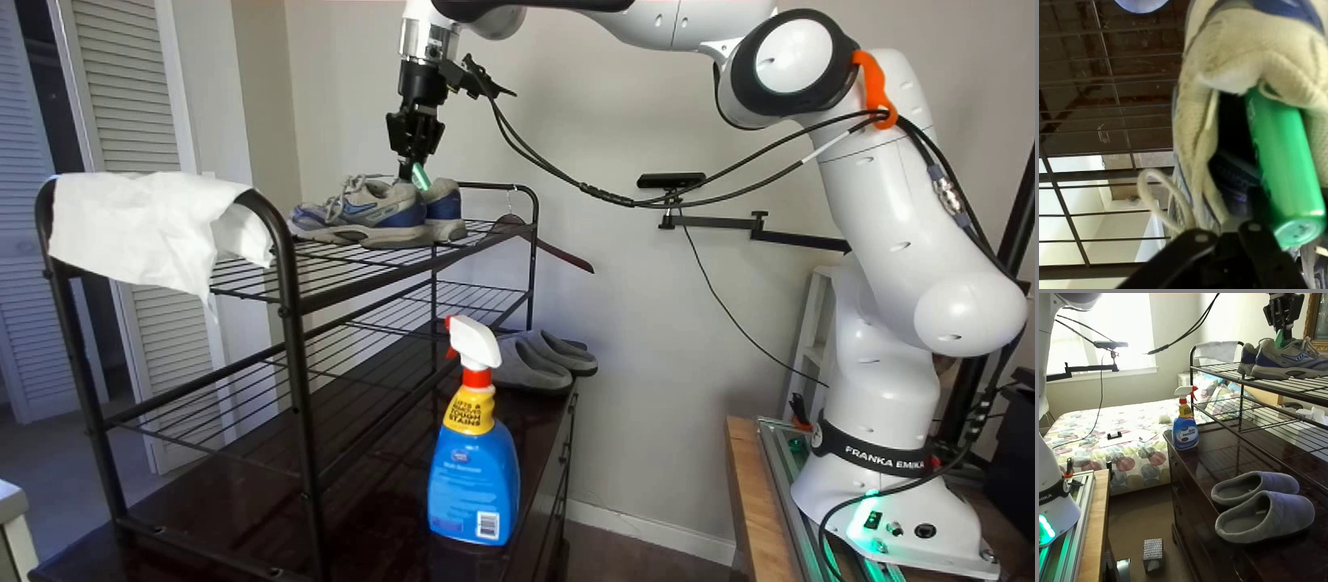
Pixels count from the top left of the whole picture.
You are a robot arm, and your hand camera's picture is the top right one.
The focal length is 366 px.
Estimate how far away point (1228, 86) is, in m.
0.16
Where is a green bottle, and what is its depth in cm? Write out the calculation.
Location: (1287, 157)
Edges: (1273, 100), (1303, 245)
Size in the image = √((1303 − 1273)² + (245 − 100)²) = 148 px
True size ≈ 6.5 cm
Distance from the camera = focal length × true size ÷ size in the image = 366 × 6.5 ÷ 148 = 16.1 cm
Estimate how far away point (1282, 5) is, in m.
0.17
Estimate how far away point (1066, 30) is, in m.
0.55
